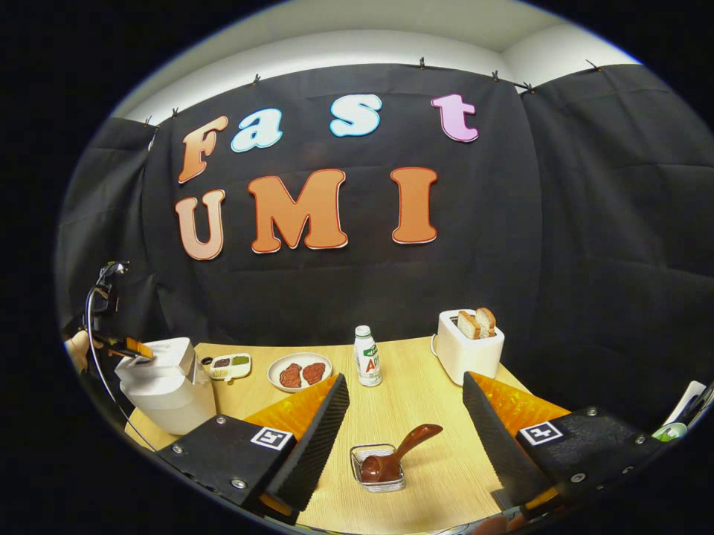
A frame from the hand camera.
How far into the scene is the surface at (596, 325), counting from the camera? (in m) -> Approx. 0.468 m
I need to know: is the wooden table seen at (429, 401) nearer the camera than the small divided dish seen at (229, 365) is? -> Yes
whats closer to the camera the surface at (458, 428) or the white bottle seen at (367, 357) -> The surface at (458, 428)
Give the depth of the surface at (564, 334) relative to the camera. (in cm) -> Approx. 61.0 cm
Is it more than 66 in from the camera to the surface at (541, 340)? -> No
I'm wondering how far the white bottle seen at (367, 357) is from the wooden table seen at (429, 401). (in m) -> Approx. 0.192 m
